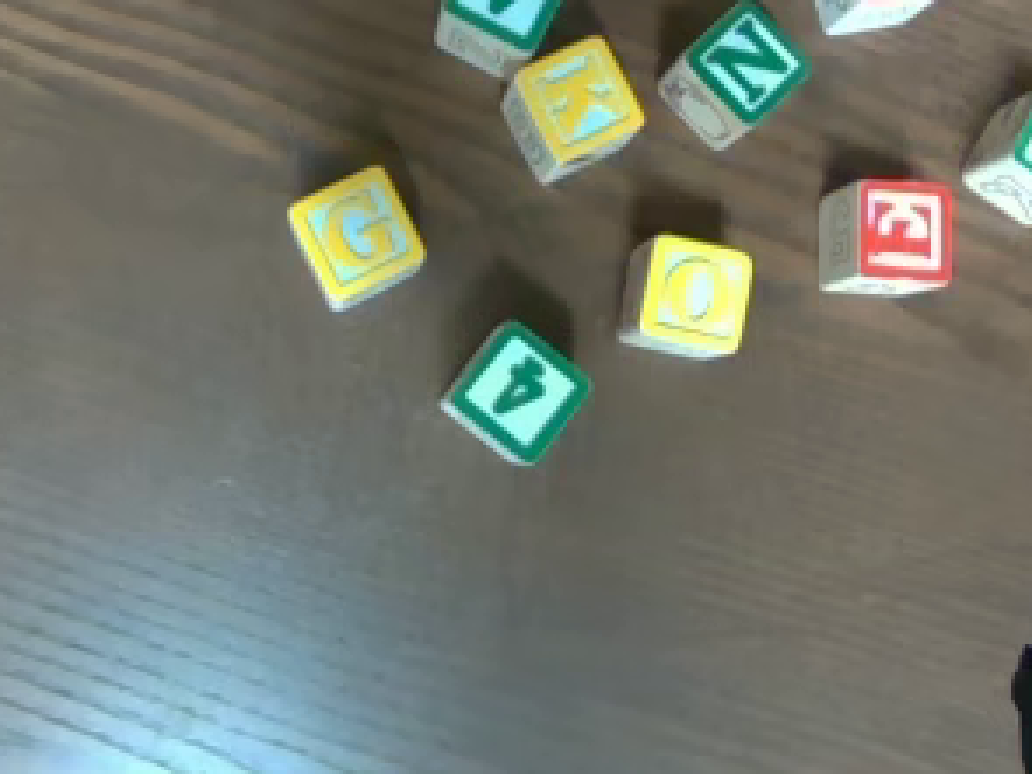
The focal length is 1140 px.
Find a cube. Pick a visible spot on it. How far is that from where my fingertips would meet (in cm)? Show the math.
Where the fingertips would meet: at (451, 670), depth ~ 9.5 cm
Cube: at (358, 236), depth ~ 32.0 cm
Forward = object depth - fingertip depth = 32.0 - 9.5 = 22.5 cm
Right of the fingertips ~ -2.8 cm
Down from the fingertips ~ -4.2 cm
Straight-line distance = sqrt(forward**2 + right**2 + down**2) = sqrt(22.5**2 + (-2.8)**2 + (-4.2)**2) = 23.1 cm
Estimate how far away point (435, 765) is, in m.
0.33
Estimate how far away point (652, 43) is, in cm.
36.9
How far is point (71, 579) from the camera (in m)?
0.33
